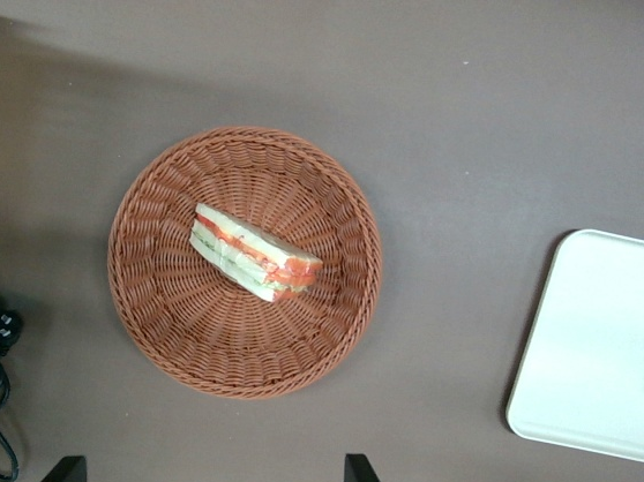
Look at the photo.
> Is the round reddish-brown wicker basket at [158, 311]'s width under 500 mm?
yes
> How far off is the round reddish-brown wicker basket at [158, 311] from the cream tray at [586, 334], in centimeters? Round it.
52 cm
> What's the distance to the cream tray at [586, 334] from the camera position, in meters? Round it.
0.54 m
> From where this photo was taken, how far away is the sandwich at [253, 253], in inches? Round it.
18 in
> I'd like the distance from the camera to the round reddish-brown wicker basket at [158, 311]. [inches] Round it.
21 in
